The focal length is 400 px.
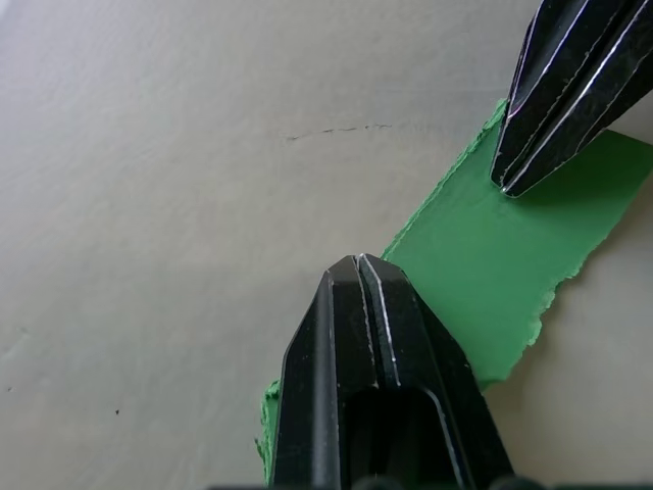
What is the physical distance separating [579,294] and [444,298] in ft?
0.107

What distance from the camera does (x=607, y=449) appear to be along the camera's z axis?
8.3 centimetres

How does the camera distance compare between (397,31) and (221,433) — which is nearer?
(221,433)

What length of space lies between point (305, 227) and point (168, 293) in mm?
41

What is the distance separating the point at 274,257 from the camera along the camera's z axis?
109 millimetres

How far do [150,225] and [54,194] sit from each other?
36 mm

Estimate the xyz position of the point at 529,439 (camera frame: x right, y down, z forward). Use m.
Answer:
(0.043, 0.042, 0.085)

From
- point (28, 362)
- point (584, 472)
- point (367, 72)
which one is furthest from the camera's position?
point (367, 72)

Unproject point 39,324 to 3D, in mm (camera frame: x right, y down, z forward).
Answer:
(-77, 22, 106)

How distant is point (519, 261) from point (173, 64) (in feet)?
0.437

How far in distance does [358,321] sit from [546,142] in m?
0.070

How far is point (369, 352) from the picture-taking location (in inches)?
2.46

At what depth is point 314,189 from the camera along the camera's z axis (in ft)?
0.387

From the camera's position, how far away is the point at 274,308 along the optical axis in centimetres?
10.2

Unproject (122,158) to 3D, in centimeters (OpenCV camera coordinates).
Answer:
(-6.6, -2.7, 12.9)

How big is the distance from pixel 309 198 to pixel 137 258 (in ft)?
0.168

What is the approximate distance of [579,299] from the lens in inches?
3.80

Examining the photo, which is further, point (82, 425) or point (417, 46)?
point (417, 46)

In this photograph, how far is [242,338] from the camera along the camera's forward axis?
0.325 feet

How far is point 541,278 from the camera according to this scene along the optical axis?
100 millimetres

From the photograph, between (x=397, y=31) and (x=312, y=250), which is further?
(x=397, y=31)

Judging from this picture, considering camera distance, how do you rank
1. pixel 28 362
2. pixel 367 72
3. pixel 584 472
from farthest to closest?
pixel 367 72
pixel 28 362
pixel 584 472

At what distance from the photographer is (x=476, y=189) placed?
4.50 inches
